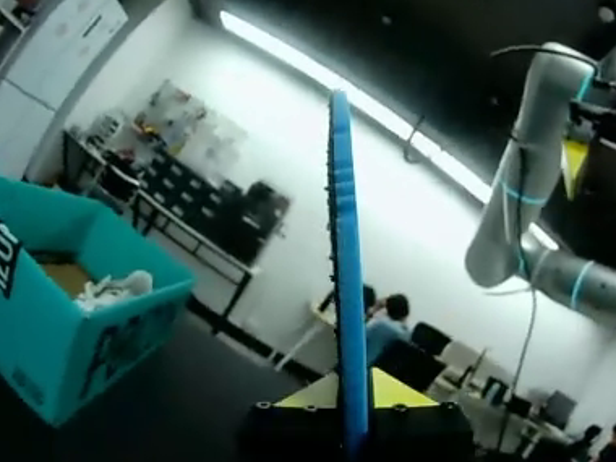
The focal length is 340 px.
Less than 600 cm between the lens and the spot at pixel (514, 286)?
Yep.
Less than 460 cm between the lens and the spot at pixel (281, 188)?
Yep.
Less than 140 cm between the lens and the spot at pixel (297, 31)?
Nope.
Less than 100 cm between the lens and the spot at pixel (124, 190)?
Nope.
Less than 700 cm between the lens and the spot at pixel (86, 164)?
Yep.
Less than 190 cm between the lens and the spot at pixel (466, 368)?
Nope.
